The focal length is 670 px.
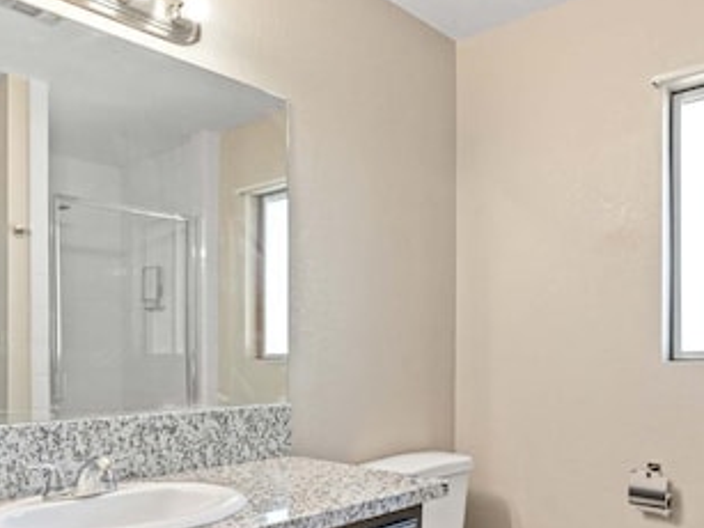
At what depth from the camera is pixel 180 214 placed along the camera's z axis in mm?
1884

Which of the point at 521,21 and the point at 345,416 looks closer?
the point at 345,416

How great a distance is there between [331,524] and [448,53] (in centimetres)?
204

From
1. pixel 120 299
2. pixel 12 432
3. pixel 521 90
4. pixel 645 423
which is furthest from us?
pixel 521 90

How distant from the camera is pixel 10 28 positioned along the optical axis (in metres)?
1.62

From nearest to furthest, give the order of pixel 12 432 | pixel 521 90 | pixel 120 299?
pixel 12 432 < pixel 120 299 < pixel 521 90

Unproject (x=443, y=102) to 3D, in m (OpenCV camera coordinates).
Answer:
(0.37, -0.62, 2.74)

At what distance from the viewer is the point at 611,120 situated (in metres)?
2.31

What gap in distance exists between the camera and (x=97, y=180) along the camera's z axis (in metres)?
1.73

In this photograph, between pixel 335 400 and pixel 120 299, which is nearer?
pixel 120 299

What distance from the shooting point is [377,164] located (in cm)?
243

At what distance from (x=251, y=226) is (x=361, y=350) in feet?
1.88

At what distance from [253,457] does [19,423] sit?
647 millimetres

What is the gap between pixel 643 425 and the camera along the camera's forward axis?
2.12 meters

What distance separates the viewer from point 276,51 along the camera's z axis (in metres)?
2.14

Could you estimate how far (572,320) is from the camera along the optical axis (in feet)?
7.65

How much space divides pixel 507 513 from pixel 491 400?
0.43 metres

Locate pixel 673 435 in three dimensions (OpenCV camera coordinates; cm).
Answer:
(103, 55, 205)

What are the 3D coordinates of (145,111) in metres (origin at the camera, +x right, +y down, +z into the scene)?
(-0.53, -0.39, 1.84)

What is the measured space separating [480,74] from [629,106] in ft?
2.14

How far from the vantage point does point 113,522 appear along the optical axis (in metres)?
1.40

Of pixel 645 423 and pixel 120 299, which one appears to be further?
pixel 645 423

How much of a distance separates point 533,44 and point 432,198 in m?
0.66
